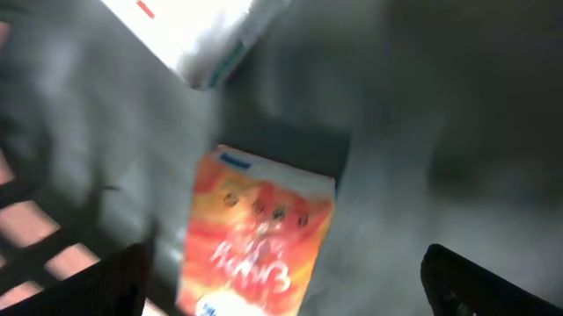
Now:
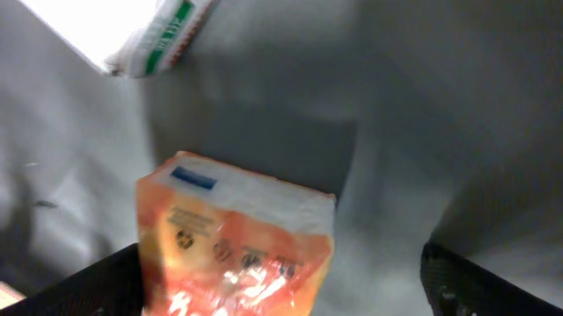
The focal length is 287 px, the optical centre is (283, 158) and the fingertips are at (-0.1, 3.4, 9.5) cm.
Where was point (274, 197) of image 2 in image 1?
[293, 175]
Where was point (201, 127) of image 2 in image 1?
[239, 130]
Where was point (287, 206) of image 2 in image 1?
[302, 180]
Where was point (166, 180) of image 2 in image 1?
[218, 160]
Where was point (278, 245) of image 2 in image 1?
[297, 204]
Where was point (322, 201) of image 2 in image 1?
[326, 180]
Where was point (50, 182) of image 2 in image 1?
[118, 170]
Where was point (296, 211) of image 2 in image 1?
[308, 184]
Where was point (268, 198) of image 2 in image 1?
[288, 175]
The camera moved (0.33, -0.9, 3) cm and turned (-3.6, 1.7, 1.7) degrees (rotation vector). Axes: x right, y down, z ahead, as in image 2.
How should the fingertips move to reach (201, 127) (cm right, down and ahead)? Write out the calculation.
Same point in image 1: (239, 130)
Lens distortion: small
Corrected for the turn = (239, 130) rotated by (3.6, -1.7, -1.7) degrees = (229, 113)
Disparity in x = 229 - 201 = 28 px
Pixels from centre = 229 - 283 = -54 px
Depth = (focal length × move right - pixels from centre × move ahead) / disparity = (287 × 0.33 - (-54) × 3) / 28 = (94.71 - (-162)) / 28 = 256.71 / 28 = 9.2 cm
Right of the camera = (x - centre x) × depth / focal length = (201 - 283) × 9.2 / 287 = -2.6 cm
Down from the camera = (y - centre y) × depth / focal length = (127 - 158) × 9.2 / 287 = -1.0 cm
Offset = (right, down, depth) - fingertips = (-2.6, -1.0, 9.2) - (-0.1, 3.4, 9.5) = (-2.5, -4.4, -0.3) cm
Between the fingers? no
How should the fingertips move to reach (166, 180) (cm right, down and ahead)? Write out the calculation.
Same point in image 1: (218, 160)
Lens distortion: small
Corrected for the turn = (218, 160) rotated by (3.6, -1.7, -1.7) degrees = (209, 144)
Disparity in x = 209 - 166 = 43 px
Pixels from centre = 209 - 283 = -74 px
Depth = (focal length × move right - pixels from centre × move ahead) / disparity = (287 × 0.33 - (-74) × 3) / 43 = (94.71 - (-222)) / 43 = 316.71 / 43 = 7.4 cm
Right of the camera = (x - centre x) × depth / focal length = (166 - 283) × 7.4 / 287 = -3.0 cm
Down from the camera = (y - centre y) × depth / focal length = (180 - 158) × 7.4 / 287 = 0.6 cm
Offset = (right, down, depth) - fingertips = (-3.0, 0.6, 7.4) - (-0.1, 3.4, 9.5) = (-2.9, -2.8, -2.1) cm
Between the fingers? no
